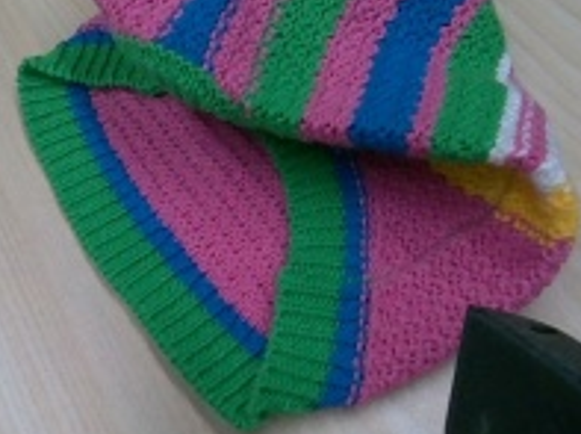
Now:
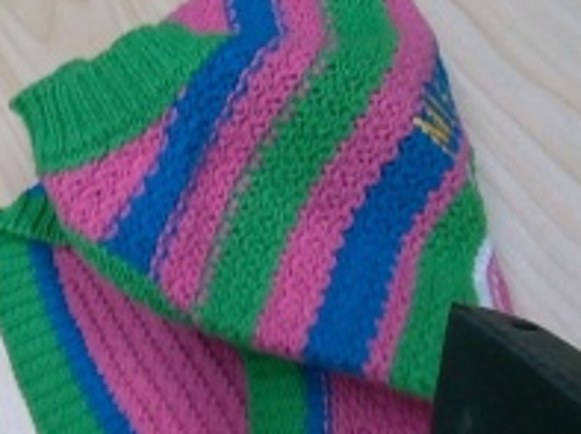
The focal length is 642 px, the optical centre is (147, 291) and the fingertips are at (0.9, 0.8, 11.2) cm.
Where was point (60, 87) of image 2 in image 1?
out of view
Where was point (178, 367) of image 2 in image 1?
[218, 184]
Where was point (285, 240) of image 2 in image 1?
[325, 46]
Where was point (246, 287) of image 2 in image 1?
[291, 83]
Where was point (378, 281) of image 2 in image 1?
[413, 77]
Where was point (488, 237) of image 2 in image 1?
[506, 51]
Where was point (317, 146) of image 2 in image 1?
out of view
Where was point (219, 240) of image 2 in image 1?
[266, 42]
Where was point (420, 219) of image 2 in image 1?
[447, 32]
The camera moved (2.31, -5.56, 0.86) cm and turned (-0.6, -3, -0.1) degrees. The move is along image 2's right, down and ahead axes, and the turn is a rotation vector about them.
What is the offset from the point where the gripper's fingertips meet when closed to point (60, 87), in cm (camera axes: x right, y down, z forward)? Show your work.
Same point in image 1: out of view, so can't triangulate
Depth ~ 17.8 cm
Right of the camera = (x - centre x) * depth / focal length = (60 - 147) * 17.8 / 642 = -2.4 cm
Down from the camera = (y - centre y) * depth / focal length = (87 - 291) * 17.8 / 642 = -5.7 cm
Offset = (right, down, depth) - fingertips = (-2.4, -5.7, 17.8) - (0.9, 0.8, 11.2) = (-3.3, -6.5, 6.6) cm
Between the fingers? no
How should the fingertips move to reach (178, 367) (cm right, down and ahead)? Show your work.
Same point in image 1: (218, 184)
Lens distortion: small
Corrected for the turn = (218, 184) rotated by (0.6, 3, 0.1) degrees = (253, 176)
Shift in y = 176 - 367 = -191 px
Pixels from centre = 176 - 291 = -115 px
Depth = (focal length * move down - pixels from centre * move ahead) / shift = (642 * (-5.56) - (-115) * 0.86) / (-191) = (-3569.52 - (-98.9)) / (-191) = -3470.62 / (-191) = 18.2 cm
Right of the camera = (x - centre x) * depth / focal length = (178 - 147) * 18.2 / 642 = 0.9 cm
Down from the camera = (y - centre y) * depth / focal length = (367 - 291) * 18.2 / 642 = 2.2 cm
Offset = (right, down, depth) - fingertips = (0.9, 2.2, 18.2) - (0.9, 0.8, 11.2) = (0.0, 1.4, 7.0) cm
Between the fingers? no
